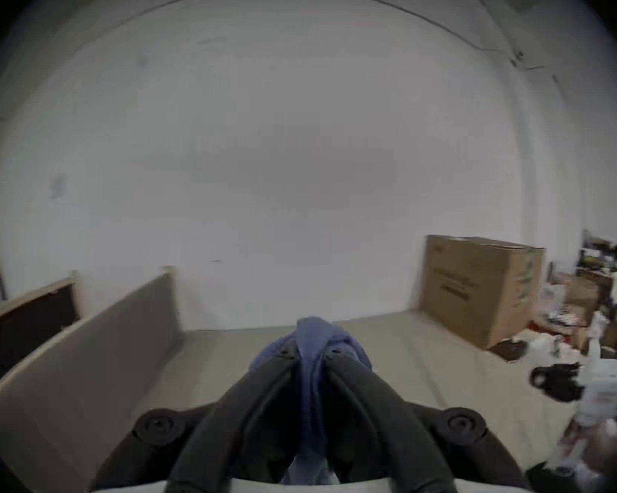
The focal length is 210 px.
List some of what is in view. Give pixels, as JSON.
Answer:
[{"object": "shirt", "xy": [311, 358]}]

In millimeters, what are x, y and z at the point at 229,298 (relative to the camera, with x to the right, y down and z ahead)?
(-428, 279, 1061)

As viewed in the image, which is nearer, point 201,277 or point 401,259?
point 201,277

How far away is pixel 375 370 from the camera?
71.8cm

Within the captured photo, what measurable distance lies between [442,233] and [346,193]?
2.471 feet

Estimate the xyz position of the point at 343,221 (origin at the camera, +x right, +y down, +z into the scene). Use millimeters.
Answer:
(186, -138, 1115)

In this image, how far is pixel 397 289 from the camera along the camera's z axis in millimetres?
1241

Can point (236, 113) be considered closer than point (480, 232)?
Yes

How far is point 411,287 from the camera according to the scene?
126.0 centimetres

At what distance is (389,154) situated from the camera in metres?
1.105

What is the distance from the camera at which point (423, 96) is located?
1.082 metres

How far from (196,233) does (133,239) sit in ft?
1.372

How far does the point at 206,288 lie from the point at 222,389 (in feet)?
1.870

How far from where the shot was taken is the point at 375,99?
3.421 feet

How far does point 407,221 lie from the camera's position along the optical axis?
118.4 cm

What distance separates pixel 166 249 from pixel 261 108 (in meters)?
0.910

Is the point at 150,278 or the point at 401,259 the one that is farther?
the point at 401,259

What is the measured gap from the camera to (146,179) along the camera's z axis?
2.931ft
